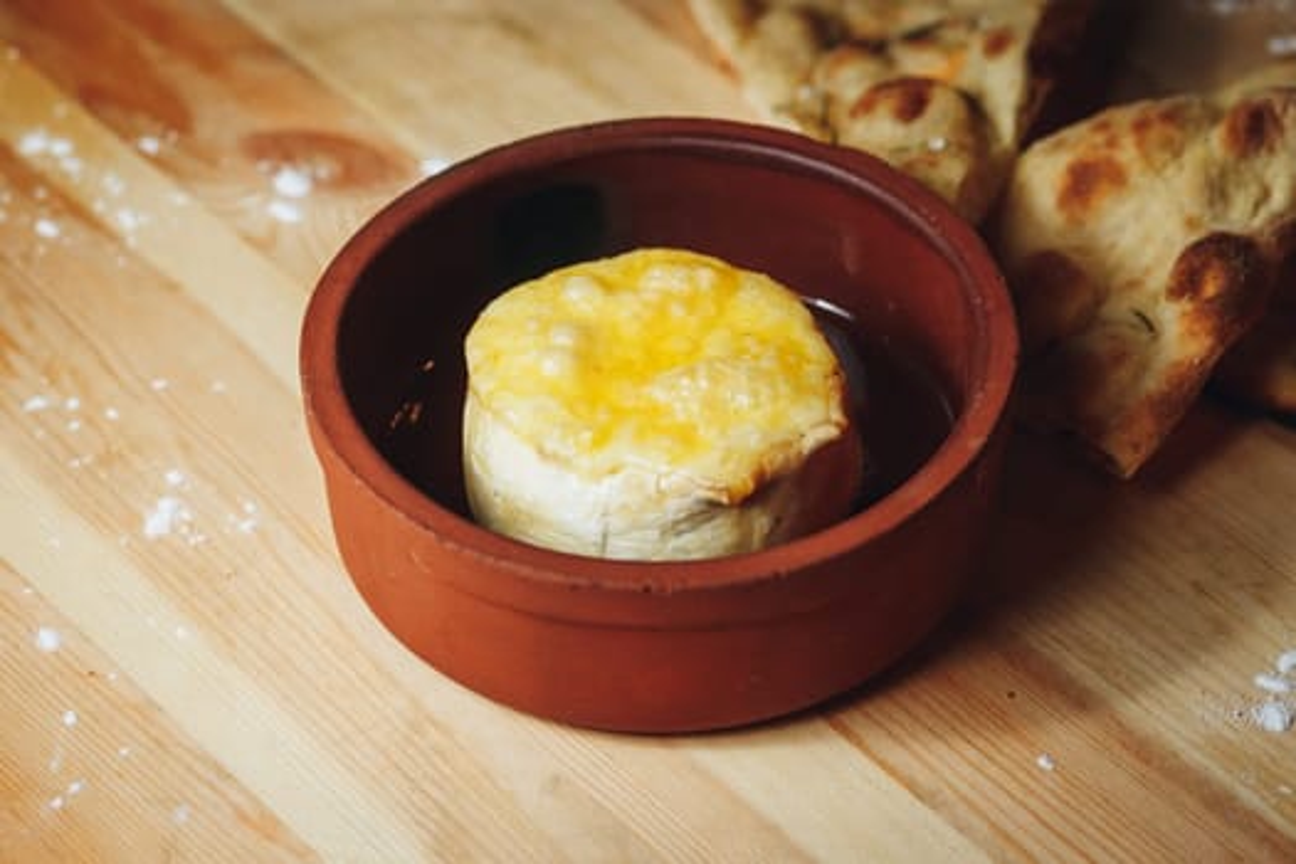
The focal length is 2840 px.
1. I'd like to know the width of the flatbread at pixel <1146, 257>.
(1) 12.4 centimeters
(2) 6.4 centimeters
2
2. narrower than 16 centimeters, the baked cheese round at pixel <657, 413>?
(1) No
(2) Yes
2
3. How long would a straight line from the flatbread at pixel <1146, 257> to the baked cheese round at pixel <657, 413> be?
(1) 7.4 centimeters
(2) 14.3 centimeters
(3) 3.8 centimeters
2
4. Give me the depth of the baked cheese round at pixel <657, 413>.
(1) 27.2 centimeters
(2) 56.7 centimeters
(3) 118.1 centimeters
2
